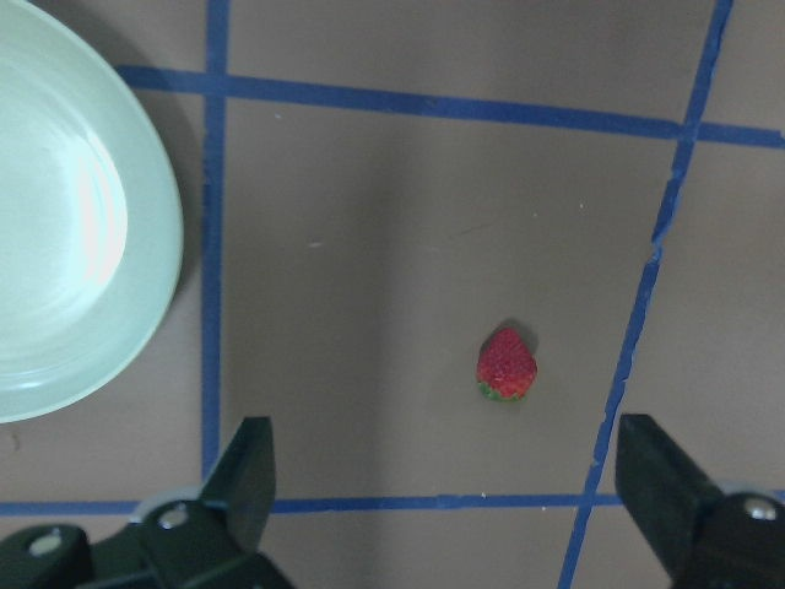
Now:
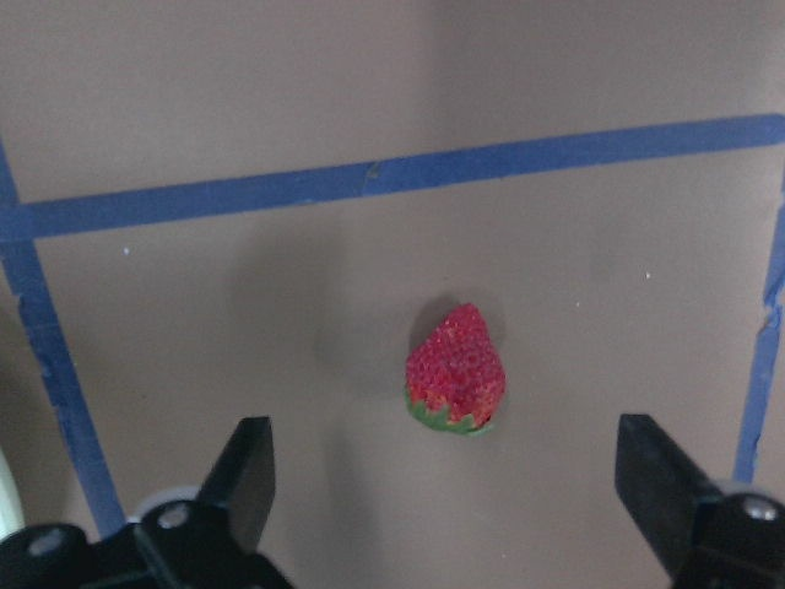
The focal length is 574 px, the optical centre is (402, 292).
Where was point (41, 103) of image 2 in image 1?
[254, 18]
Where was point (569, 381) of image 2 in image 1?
[522, 268]
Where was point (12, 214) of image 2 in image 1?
[218, 79]
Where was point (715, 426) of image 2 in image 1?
[611, 325]
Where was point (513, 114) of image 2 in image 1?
[518, 86]
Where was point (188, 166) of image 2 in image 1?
[326, 74]
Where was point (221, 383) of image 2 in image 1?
[309, 217]
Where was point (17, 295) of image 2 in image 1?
[205, 130]
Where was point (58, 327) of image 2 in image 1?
[223, 156]
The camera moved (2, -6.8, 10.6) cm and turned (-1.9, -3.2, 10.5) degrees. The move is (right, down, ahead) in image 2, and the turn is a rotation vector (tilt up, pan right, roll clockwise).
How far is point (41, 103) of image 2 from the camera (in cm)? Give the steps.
In image 1: (254, 18)
Lens distortion: small
With the camera's turn undone = (254, 18) rotated by (1.9, 3.2, -10.5) degrees = (237, 28)
Disparity in x = 237 - 41 = 196 px
Pixels from centre = 237 - 402 = -165 px
Depth = (focal length × move right - pixels from centre × move ahead) / disparity = (574 × 2 - (-165) × 10.6) / 196 = (1148 - (-1749)) / 196 = 2897 / 196 = 14.8 cm
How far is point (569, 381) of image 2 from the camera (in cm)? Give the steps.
In image 1: (522, 268)
Lens distortion: small
With the camera's turn undone = (522, 268) rotated by (1.9, 3.2, -10.5) degrees = (548, 224)
Disparity in y = 224 - 381 = -157 px
Pixels from centre = 224 - 292 = -68 px
Depth = (focal length × move down - pixels from centre × move ahead) / disparity = (574 × (-6.8) - (-68) × 10.6) / (-157) = (-3903.2 - (-720.8)) / (-157) = -3182.4 / (-157) = 20.3 cm
